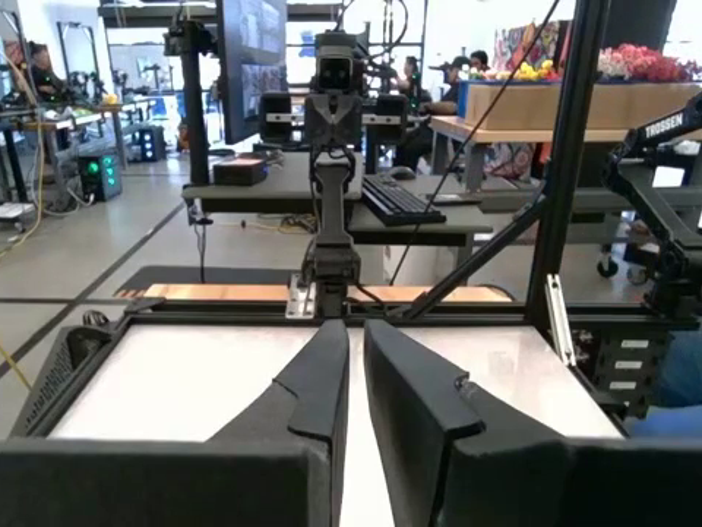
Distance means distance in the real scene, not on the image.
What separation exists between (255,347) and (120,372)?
0.678 feet

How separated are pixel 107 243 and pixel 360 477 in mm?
3218

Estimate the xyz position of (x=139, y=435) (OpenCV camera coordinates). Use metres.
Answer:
(-0.265, 0.216, 0.569)

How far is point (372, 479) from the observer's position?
527 mm

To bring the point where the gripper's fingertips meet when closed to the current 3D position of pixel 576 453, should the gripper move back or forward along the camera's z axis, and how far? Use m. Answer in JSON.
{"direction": "back", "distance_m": 0.072}

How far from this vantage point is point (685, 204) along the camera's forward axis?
96.77 inches

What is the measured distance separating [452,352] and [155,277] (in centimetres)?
237.0

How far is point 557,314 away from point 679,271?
227mm

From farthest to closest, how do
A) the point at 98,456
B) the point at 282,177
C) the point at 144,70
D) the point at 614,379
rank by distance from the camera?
the point at 144,70, the point at 282,177, the point at 614,379, the point at 98,456

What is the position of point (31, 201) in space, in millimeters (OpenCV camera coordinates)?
(-2568, -501, 3581)

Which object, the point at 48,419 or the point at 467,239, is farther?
the point at 467,239

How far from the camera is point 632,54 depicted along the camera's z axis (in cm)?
243.3

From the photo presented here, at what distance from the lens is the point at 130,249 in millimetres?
3110

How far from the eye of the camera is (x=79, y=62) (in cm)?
412.9

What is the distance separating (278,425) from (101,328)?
2.572 feet

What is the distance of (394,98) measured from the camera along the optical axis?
0.622m

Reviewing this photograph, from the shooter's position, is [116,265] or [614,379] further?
[116,265]

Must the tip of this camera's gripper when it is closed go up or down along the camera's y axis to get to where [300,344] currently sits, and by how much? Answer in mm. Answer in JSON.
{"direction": "down", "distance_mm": 113}

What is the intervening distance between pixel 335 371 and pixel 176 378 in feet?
2.190

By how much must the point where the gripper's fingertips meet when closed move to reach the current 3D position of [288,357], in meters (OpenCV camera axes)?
(-0.099, 0.127, 0.624)

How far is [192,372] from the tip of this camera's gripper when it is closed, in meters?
0.642

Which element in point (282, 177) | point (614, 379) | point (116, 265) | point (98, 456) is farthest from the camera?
point (116, 265)

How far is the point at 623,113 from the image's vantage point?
7.392 feet

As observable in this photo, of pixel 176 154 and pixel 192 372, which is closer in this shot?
pixel 192 372

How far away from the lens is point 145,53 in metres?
4.490

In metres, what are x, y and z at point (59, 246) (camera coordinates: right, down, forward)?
(-2.040, -0.118, 3.134)

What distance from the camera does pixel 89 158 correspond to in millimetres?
3913
